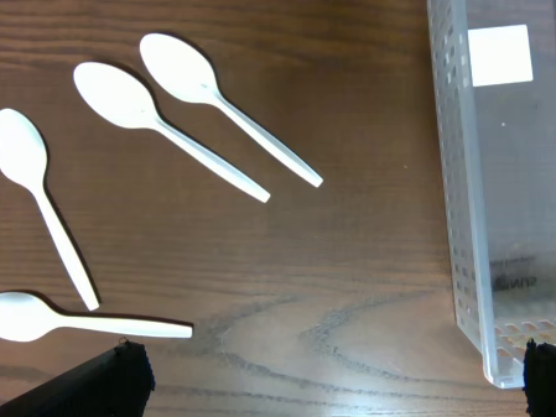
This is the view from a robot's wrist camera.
How far away along the pointing direction is the white plastic spoon at column 16, row 141 from the gripper fingertips in meters? 0.231 metres
Should the hand be moved left or right to match up with the white plastic spoon at column 16, row 141? Left
